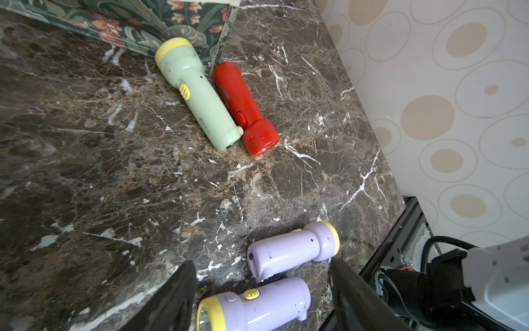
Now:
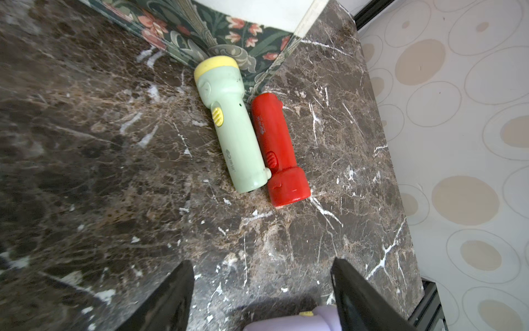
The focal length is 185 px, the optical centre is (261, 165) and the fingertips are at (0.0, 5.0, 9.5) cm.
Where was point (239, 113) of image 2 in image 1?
[202, 84]
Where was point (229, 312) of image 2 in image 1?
[234, 241]
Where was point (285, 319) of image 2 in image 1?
[279, 236]
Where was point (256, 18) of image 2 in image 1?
out of view
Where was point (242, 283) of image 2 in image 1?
[240, 219]
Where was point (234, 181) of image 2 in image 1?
[212, 143]
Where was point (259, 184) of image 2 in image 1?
[233, 139]
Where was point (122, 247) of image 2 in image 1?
[137, 207]
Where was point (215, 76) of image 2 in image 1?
[173, 57]
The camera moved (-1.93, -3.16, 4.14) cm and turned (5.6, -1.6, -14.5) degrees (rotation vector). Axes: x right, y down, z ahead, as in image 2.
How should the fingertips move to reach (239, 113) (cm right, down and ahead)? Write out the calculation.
In image 1: (202, 84)
Lens distortion: small, but non-square pixels can throw off triangulation
Depth ≈ 17.7 cm
Right of the camera ≈ -2.1 cm
Down from the camera ≈ -4.6 cm
From the fingertips = (right, down, depth) - fingertips = (-2.1, -4.6, 17.7) - (0.0, 5.0, 9.5) = (-2.1, -9.6, 8.2) cm
Between the fingers? no
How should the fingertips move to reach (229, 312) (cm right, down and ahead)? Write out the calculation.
In image 1: (234, 241)
Lens distortion: small
Corrected for the turn = (234, 241) rotated by (-5.6, 1.6, 14.5) degrees = (217, 253)
Shift in y = 253 - 312 = -59 px
Pixels from centre = 253 - 165 = 88 px
Depth = (focal length × move down - pixels from centre × move ahead) / shift = (185 × (-3.16) - 88 × 4.14) / (-59) = (-584.6 - 364.32) / (-59) = -948.92 / (-59) = 16.1 cm
Right of the camera ≈ -2.8 cm
Down from the camera ≈ 12.0 cm
From the fingertips = (right, down, depth) - fingertips = (-2.8, 12.0, 16.1) - (0.0, 5.0, 9.5) = (-2.8, 7.0, 6.6) cm
Between the fingers? no
